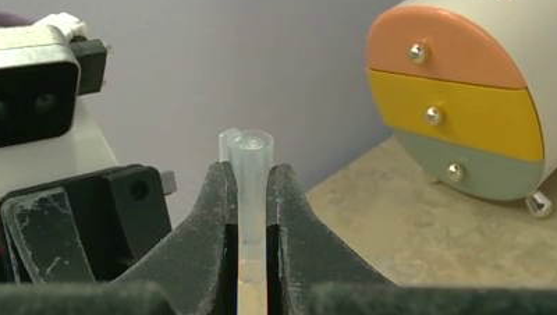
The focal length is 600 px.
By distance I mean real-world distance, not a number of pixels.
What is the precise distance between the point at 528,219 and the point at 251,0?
0.441 m

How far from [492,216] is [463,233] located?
40mm

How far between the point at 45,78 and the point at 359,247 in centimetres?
57.5

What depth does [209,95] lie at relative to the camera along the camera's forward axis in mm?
823

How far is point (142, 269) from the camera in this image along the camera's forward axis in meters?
0.083

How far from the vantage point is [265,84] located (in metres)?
0.856

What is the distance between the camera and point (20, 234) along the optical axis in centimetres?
20.6

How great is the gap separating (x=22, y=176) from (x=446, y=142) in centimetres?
53.0

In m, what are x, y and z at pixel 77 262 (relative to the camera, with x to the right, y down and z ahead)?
(-0.070, 0.036, 0.210)

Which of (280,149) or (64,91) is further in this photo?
(280,149)

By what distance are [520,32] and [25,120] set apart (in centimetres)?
47.3

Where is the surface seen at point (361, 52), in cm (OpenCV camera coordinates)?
(12.5, -16.0, 90.9)

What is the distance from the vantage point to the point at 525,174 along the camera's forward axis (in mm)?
615

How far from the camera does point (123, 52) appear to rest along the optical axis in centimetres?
75.7

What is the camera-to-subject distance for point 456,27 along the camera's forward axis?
1.874ft

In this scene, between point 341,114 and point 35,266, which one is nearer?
point 35,266

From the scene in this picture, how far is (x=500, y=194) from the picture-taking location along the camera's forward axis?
0.666 m

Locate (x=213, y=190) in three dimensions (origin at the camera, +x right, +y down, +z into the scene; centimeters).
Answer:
(-1.3, 0.6, 12.1)

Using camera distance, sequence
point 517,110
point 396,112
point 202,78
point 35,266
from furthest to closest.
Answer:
1. point 202,78
2. point 396,112
3. point 517,110
4. point 35,266

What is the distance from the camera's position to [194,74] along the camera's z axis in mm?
806

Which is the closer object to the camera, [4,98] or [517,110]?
[4,98]

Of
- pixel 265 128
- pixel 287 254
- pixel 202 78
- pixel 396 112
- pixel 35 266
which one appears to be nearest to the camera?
pixel 287 254

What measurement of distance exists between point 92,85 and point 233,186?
13.3 centimetres
